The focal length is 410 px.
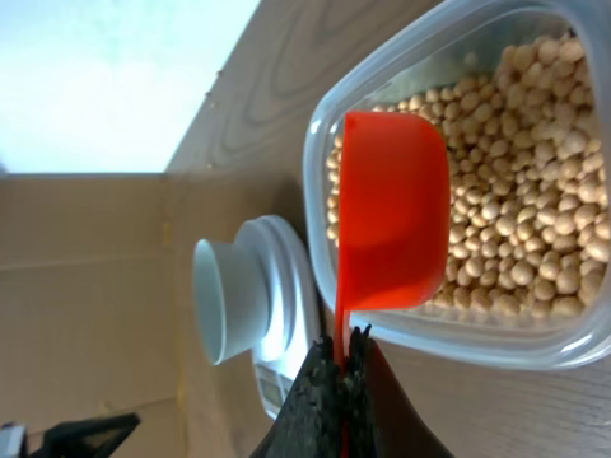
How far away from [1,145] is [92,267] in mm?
357

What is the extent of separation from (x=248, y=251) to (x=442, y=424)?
0.228 metres

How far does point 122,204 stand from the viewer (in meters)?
1.116

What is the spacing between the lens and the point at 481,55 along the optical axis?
143mm

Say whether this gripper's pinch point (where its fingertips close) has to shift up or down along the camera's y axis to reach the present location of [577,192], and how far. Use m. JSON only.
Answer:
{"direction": "up", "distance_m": 0.046}

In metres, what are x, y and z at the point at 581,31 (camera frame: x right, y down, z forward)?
(0.067, -0.048, 0.094)

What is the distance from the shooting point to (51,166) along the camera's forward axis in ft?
3.259

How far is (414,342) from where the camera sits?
0.160 meters

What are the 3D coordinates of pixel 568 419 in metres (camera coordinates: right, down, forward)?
(0.117, 0.084, 0.175)

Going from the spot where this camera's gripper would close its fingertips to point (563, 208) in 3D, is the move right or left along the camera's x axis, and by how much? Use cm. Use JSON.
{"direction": "right", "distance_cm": 7.9}

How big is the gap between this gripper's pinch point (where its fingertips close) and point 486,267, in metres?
0.088

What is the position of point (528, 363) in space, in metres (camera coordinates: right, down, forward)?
(0.066, 0.040, 0.118)

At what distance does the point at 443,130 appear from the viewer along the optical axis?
166mm

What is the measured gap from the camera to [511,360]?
0.123 m

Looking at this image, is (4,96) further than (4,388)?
No

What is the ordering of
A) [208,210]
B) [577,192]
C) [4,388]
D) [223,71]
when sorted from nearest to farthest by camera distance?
[577,192] < [223,71] < [208,210] < [4,388]

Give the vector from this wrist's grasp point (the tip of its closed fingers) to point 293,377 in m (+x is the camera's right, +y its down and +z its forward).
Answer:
(-0.017, 0.106, 0.299)

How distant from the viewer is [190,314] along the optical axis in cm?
96.0

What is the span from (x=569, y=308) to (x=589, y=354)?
0.069 ft

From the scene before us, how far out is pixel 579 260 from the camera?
0.402 ft

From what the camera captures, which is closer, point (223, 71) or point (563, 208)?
point (563, 208)

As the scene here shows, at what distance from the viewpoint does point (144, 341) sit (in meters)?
1.104

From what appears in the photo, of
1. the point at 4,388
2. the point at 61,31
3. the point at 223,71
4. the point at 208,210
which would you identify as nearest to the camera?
the point at 61,31

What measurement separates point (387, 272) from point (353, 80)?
11.5cm

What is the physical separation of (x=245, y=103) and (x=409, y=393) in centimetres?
39.8

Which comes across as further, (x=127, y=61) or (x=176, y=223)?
(x=176, y=223)

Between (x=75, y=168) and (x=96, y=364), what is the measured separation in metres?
0.486
